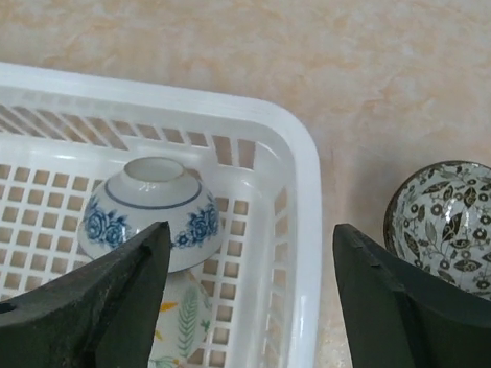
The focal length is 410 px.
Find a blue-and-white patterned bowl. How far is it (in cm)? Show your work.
Pixel: (154, 188)
Edges: (89, 201), (219, 224)
Span in the image = √((219 - 89)² + (224 - 201)²) = 132 px
Physical span ≈ 10.1 cm
Distance from the camera = focal length × physical span / span in the image = 410 × 10.1 / 132 = 31.4 cm
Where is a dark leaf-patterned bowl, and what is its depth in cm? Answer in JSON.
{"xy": [461, 222], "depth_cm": 37.3}
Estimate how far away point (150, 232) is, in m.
0.130
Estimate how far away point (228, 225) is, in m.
0.401
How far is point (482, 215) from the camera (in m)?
0.364
